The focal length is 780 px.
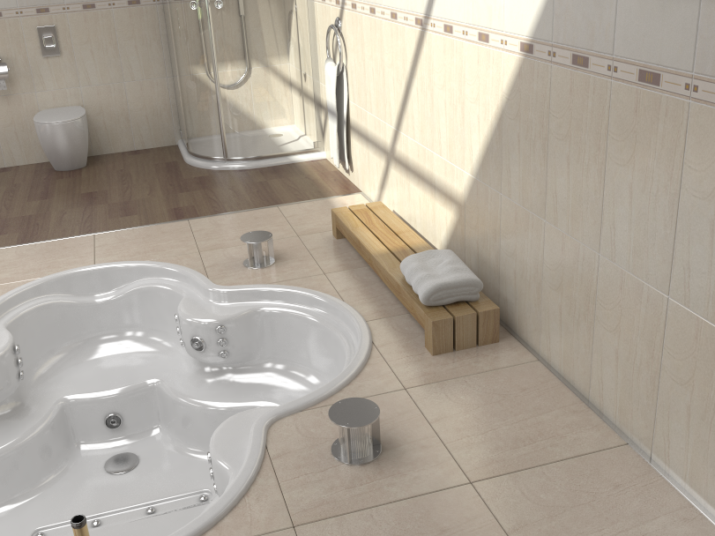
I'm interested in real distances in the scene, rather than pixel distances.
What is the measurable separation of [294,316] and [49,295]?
120 cm

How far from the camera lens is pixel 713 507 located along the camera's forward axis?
2016mm

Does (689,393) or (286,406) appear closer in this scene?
(689,393)

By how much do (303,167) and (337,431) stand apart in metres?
2.88

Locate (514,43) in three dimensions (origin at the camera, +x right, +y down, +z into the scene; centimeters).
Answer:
(51, -73, 255)

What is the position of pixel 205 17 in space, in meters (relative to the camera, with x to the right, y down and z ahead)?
(-0.93, -1.54, 4.73)

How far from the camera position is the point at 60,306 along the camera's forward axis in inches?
140

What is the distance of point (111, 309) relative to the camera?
12.1 ft

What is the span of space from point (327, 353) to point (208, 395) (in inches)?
22.3

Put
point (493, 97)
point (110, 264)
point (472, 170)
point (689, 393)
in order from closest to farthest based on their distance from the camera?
point (689, 393)
point (493, 97)
point (472, 170)
point (110, 264)

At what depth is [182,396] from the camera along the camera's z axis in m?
3.36

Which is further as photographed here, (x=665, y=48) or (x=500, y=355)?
(x=500, y=355)

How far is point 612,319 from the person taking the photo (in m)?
2.30

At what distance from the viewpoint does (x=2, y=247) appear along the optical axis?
3987 millimetres

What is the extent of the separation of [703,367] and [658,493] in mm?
384

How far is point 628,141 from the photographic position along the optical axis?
6.80 feet

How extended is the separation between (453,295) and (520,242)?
0.30m

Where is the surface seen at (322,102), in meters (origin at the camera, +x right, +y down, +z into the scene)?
(-0.23, -1.07, 5.04)

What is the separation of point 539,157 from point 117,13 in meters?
3.82

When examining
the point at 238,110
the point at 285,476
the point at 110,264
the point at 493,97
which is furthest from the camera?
the point at 238,110

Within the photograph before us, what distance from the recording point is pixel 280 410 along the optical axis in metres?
2.49

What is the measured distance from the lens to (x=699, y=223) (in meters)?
1.88

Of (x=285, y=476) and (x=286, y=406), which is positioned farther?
(x=286, y=406)
